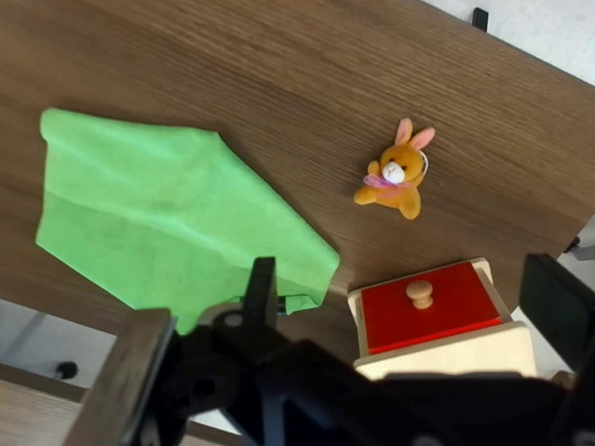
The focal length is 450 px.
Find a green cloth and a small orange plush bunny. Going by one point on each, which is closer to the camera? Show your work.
Green cloth: at (163, 217), depth ≈ 45.5 cm
Small orange plush bunny: at (395, 177), depth ≈ 39.2 cm
Comparison: 39.2 < 45.5
Closer to the camera: small orange plush bunny
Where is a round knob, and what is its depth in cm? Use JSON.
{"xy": [419, 288], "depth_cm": 44.4}
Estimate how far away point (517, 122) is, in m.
0.402
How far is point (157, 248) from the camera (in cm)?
47.5
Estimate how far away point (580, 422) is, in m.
0.073
